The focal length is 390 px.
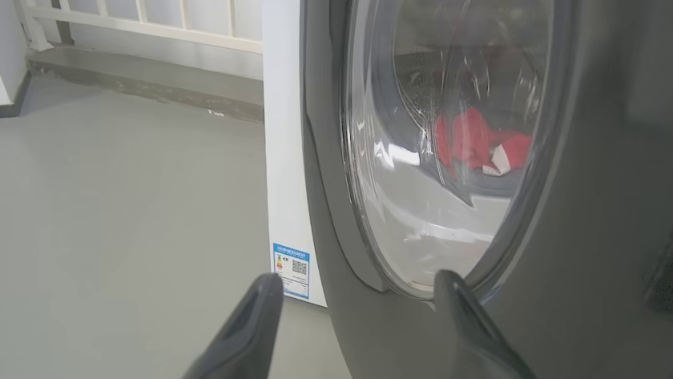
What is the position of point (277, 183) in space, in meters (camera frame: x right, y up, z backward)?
(-0.084, 0.007, -0.569)

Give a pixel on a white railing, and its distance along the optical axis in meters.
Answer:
(136, 26), 1.210 meters

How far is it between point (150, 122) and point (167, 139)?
128 mm

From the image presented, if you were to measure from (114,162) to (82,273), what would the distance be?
15.54 inches

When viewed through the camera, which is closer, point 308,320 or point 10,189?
point 308,320

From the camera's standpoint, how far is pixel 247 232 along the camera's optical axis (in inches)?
33.06

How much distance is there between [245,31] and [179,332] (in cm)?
85.9

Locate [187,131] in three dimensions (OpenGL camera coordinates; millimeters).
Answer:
(-442, 171, -1189)

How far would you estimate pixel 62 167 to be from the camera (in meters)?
1.01

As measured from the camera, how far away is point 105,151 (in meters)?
1.08

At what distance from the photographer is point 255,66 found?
1268 mm

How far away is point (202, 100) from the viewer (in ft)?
4.11

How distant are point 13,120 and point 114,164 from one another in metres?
0.46

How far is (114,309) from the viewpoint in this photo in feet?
2.18

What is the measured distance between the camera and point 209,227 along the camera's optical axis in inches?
33.68

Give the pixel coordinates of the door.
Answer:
[646,181]

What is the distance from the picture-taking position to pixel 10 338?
0.61 meters

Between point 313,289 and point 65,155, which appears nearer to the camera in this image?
point 313,289
